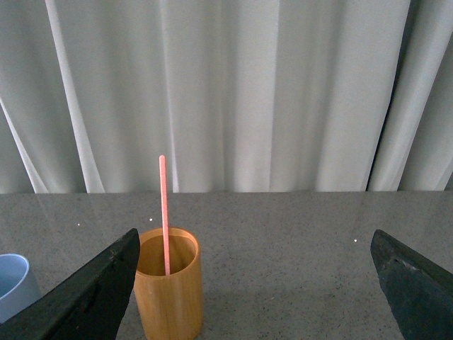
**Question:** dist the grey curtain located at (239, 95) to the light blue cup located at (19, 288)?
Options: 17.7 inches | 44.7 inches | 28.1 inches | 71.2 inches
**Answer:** 17.7 inches

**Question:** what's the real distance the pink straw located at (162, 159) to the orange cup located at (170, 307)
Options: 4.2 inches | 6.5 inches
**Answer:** 6.5 inches

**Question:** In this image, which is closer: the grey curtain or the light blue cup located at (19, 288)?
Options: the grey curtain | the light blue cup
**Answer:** the light blue cup

